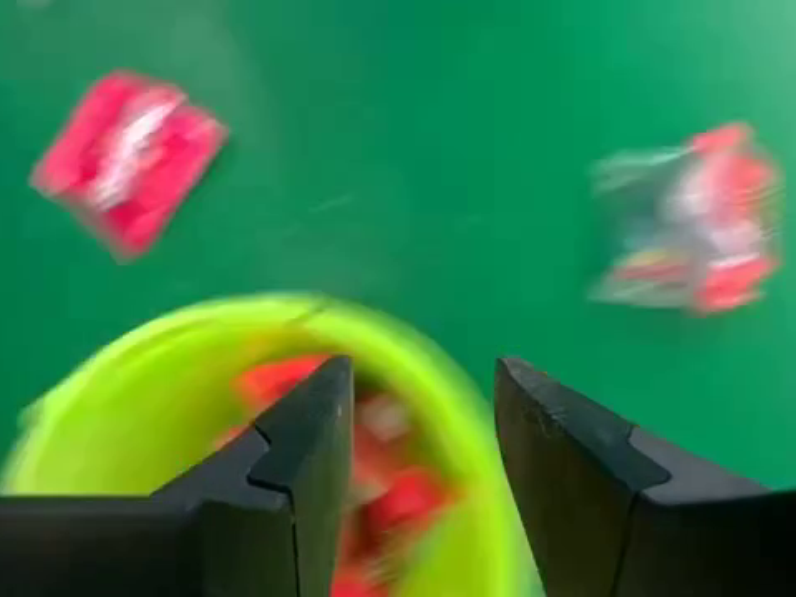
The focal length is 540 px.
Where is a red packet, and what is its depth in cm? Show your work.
Position in the image: (125, 163)
Endpoints: (84, 219), (176, 88)
Size in the image = sqrt((176 - 84)^2 + (219 - 88)^2) = 160 px
Physical size ≈ 8.7 cm
Depth = focal length * physical size / size in the image = 540 * 8.7 / 160 = 29.4 cm
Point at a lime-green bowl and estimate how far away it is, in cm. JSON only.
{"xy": [128, 422], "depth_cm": 18.2}
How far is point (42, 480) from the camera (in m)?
0.159
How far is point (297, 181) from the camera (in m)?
0.275
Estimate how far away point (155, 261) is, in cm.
28.2
